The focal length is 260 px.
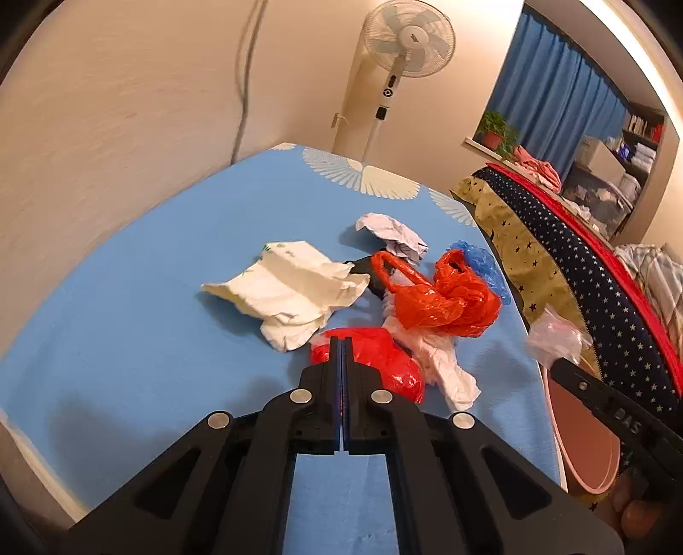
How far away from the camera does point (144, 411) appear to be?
0.354 feet

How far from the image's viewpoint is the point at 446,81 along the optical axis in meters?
1.109

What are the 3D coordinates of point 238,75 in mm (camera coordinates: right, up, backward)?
(-144, 282, -264)

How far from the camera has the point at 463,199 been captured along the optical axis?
3.535 ft

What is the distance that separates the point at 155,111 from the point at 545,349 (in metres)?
0.405

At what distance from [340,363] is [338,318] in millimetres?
114

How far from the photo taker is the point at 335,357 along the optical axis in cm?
10.4

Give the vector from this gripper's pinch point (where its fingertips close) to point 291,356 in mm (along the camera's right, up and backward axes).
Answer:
(-35, -19, -45)

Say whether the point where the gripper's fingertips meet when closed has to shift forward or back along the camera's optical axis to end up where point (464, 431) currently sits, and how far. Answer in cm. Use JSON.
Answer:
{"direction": "back", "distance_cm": 7.0}

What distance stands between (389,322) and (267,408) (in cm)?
13.9

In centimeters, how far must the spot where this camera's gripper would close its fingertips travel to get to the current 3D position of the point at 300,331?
6.3

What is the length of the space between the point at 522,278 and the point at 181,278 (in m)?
0.722

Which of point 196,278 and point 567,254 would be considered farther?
point 567,254

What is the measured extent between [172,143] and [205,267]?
0.509ft

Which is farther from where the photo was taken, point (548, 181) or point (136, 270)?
point (548, 181)

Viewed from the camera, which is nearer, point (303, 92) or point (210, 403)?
point (210, 403)

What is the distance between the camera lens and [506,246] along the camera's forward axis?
2.306 ft

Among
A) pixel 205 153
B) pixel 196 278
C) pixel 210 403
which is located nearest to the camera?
pixel 210 403

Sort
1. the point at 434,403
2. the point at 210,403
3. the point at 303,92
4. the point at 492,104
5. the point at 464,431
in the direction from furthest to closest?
the point at 492,104, the point at 303,92, the point at 434,403, the point at 210,403, the point at 464,431

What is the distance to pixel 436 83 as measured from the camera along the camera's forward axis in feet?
3.708

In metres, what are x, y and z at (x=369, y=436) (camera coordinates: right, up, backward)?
(0.008, -0.046, -0.067)

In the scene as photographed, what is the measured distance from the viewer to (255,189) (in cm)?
33.8

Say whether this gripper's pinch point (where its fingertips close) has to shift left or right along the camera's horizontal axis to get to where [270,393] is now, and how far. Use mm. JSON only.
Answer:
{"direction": "left", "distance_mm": 44}

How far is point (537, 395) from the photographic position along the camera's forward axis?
0.639 ft

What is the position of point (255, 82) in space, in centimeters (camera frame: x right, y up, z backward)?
(-13.7, 31.3, -31.6)

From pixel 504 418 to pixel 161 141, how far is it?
1.393 feet

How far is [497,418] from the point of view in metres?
0.173
